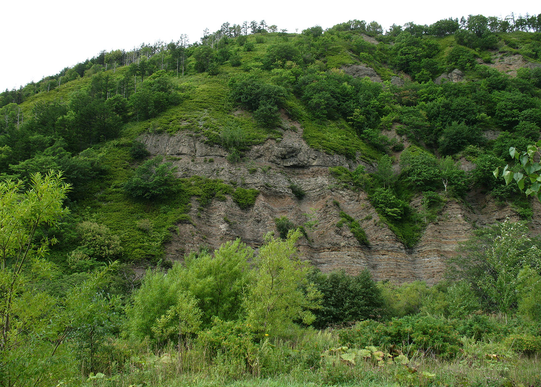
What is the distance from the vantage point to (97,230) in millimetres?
28281

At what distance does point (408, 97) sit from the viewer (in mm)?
58844

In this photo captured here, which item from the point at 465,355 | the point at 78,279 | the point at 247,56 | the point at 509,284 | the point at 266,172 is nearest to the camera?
the point at 465,355

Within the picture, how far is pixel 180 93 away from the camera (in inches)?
2069

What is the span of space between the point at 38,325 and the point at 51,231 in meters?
25.2

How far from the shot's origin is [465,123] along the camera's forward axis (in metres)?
50.6

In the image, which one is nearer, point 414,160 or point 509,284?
point 509,284

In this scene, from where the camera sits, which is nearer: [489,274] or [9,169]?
[489,274]

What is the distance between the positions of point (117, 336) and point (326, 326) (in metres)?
13.1

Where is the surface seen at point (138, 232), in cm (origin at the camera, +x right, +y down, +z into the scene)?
(-1252, 374, 3036)

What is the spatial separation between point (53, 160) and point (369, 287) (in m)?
32.1

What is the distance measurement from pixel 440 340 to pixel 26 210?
13.0m

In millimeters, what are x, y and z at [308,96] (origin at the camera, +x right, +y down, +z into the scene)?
(6512, -16729, 55219)

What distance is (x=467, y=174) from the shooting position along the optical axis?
1572 inches

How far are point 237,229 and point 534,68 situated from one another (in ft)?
228

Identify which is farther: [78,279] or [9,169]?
[9,169]

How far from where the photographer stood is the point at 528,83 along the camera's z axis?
5744cm

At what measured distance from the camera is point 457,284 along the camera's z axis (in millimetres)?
23344

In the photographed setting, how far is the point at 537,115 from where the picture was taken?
47625 millimetres

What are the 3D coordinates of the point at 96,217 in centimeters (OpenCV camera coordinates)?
(-1708, 235, 3133)

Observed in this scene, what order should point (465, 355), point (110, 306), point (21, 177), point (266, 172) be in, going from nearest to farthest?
point (110, 306) → point (465, 355) → point (21, 177) → point (266, 172)

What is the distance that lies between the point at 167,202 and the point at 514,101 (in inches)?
2182

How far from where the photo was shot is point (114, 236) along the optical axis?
2855 centimetres
